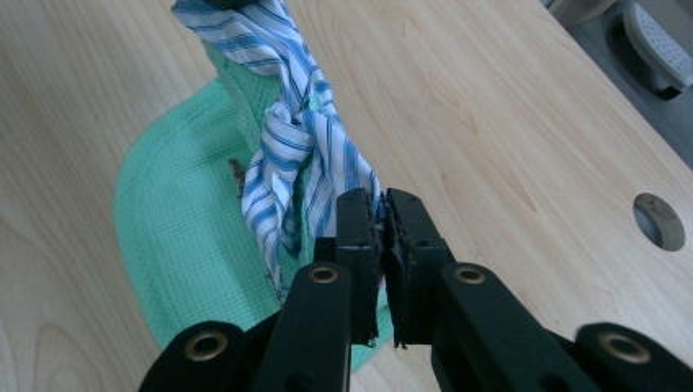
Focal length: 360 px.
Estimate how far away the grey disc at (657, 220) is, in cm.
27.3
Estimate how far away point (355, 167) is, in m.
0.094
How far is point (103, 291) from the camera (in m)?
0.166
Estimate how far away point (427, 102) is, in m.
0.268
